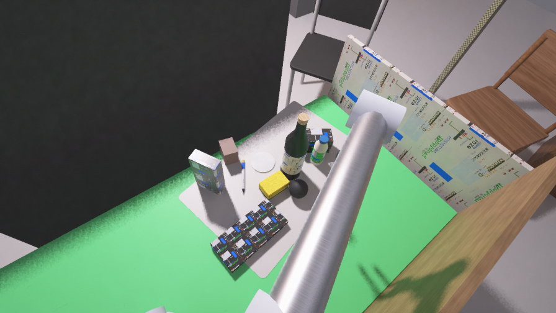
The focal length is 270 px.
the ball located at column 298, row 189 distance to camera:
89.8 cm
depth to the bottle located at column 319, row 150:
94.9 cm
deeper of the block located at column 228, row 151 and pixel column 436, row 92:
pixel column 436, row 92
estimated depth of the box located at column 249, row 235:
84.0 cm
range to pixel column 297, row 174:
96.0 cm
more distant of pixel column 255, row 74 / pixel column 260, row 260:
pixel column 255, row 74
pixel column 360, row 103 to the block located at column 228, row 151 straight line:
58.4 cm
